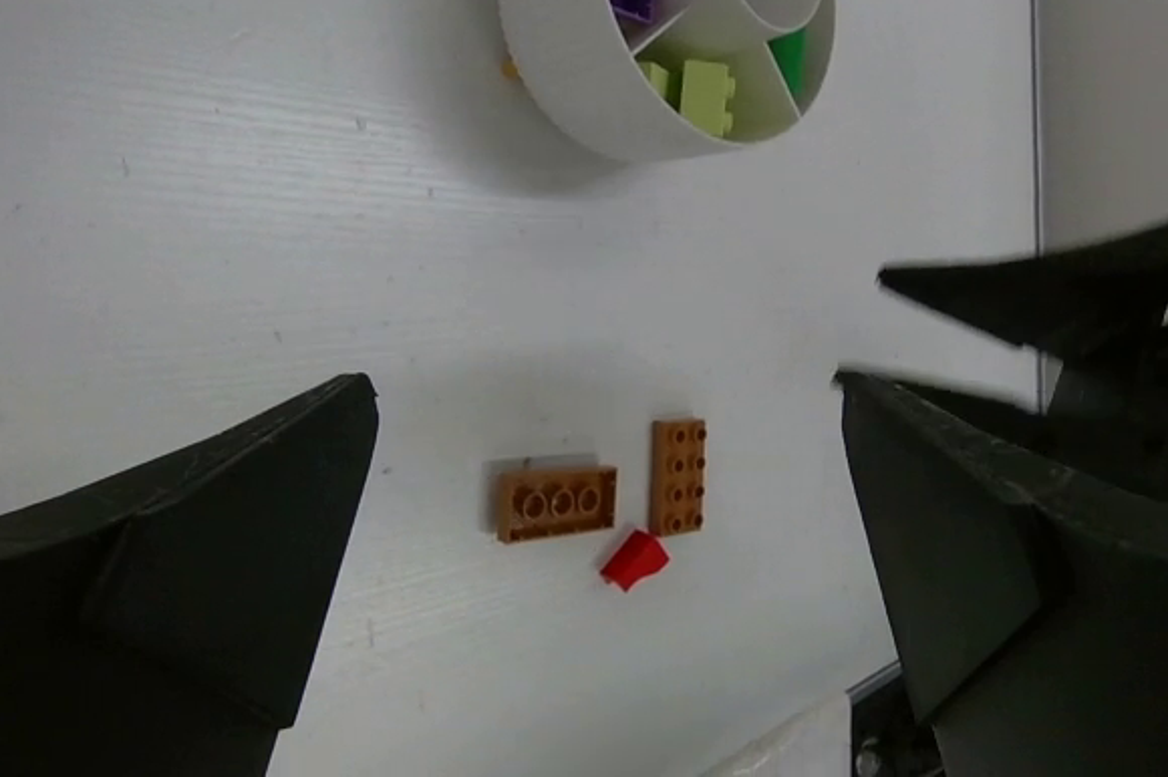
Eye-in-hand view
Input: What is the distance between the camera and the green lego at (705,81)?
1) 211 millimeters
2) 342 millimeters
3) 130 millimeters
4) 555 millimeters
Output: 2
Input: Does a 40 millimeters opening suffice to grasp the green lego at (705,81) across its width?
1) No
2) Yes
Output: 2
